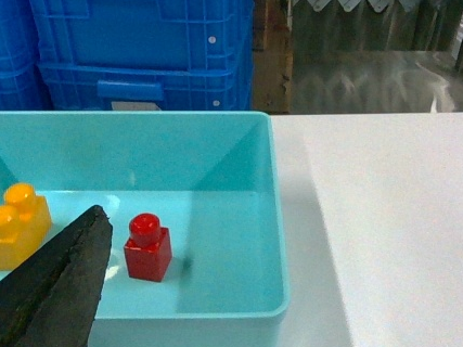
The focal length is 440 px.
How far is the blue box at x=200, y=169 displaced sideways from the gripper fingers in centimeters? Number only. Use signs: + is right.
Answer:
-6.5
How far is the red block displaced sideways from the gripper fingers in centimeters? Number only. Use signs: + is right.
Answer:
-9.4
Along the gripper's forward direction, how far do the fingertips have left to the red block in centimeters? Number only.
Answer:
18.2
